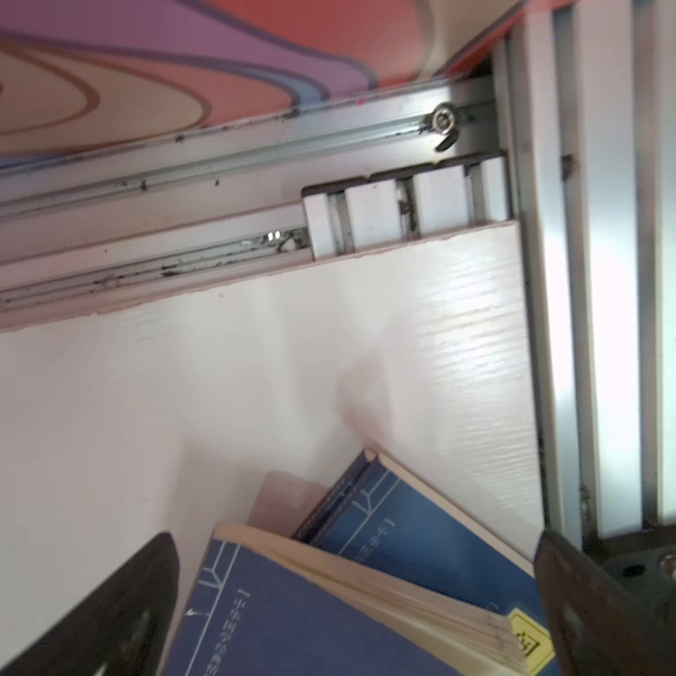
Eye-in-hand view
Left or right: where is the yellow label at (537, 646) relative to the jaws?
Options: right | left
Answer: right
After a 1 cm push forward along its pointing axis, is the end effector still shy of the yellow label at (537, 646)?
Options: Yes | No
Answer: Yes
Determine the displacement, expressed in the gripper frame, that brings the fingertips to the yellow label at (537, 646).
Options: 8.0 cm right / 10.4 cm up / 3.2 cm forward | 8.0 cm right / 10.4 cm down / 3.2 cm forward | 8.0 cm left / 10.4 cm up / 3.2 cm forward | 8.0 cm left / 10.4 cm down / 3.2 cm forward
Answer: 8.0 cm right / 10.4 cm down / 3.2 cm forward
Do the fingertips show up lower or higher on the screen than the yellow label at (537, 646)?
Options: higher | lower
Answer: higher
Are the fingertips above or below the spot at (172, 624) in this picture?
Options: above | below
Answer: above
